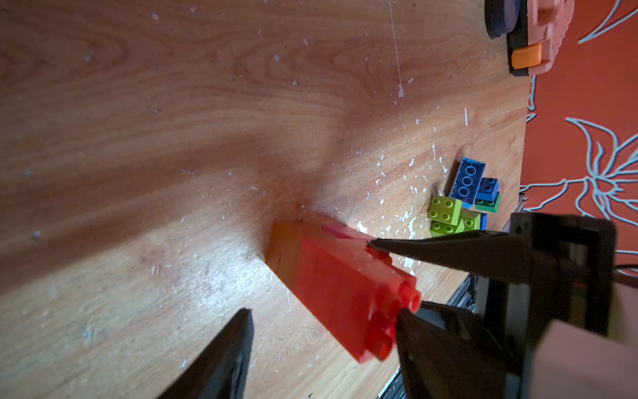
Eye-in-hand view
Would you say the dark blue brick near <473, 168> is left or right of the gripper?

right

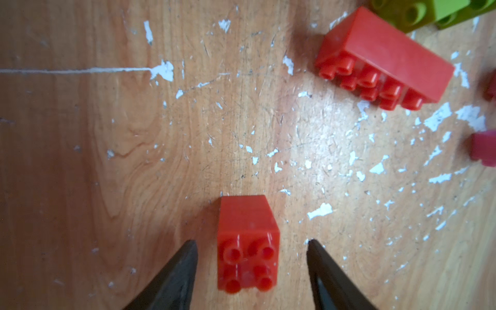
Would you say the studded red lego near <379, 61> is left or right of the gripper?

right

